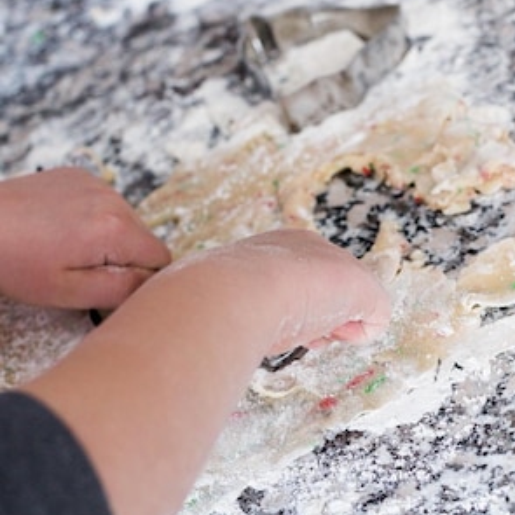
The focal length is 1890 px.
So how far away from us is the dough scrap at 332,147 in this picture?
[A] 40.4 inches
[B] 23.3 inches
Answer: [A]
